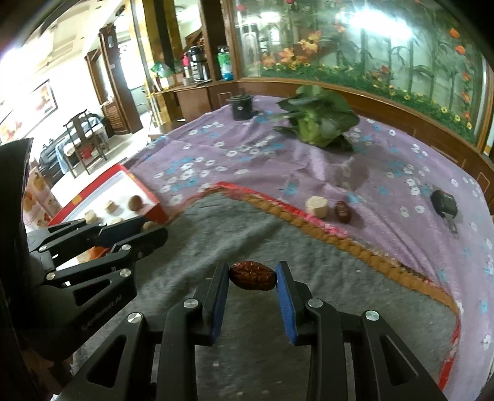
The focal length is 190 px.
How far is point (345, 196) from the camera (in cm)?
21.3
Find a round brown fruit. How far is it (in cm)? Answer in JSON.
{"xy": [247, 274], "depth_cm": 11.5}
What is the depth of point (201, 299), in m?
0.082
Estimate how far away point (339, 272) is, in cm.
16.5
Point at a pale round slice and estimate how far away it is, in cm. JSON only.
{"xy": [316, 205], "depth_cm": 20.8}
